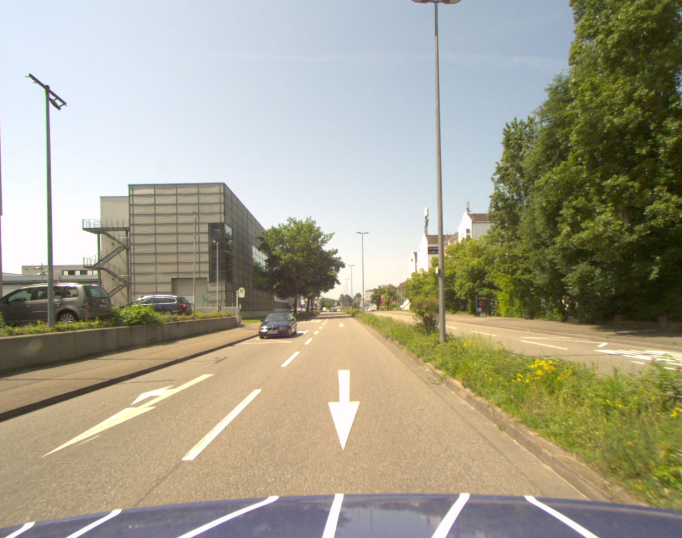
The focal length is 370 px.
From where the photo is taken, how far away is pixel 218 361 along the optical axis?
12.2 meters

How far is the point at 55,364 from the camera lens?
1004 centimetres

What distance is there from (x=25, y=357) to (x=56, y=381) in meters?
1.65

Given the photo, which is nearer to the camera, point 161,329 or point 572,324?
point 161,329

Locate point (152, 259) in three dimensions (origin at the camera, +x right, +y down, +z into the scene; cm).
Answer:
(-2110, -84, 4181)

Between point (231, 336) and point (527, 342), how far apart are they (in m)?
15.4

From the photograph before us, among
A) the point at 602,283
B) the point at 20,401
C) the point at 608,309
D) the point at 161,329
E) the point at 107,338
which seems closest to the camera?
the point at 20,401

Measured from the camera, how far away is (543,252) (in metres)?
23.8

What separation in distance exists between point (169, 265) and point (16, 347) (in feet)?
114

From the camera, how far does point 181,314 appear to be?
2148 centimetres

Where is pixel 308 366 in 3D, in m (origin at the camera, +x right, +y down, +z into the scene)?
(-0.94, 2.77, 10.20)

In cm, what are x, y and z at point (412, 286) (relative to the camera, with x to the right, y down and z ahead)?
(1362, 359, 7080)

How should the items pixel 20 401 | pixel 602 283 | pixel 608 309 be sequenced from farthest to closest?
pixel 608 309 > pixel 602 283 > pixel 20 401

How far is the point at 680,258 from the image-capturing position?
50.6 ft

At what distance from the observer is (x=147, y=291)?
4146cm

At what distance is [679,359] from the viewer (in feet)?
35.5

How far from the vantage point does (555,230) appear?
2100 cm

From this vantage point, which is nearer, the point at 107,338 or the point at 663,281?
the point at 107,338

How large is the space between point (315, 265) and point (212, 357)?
44362mm

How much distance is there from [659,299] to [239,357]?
20.6 metres

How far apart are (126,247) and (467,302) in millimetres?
44102

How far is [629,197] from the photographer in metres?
15.7
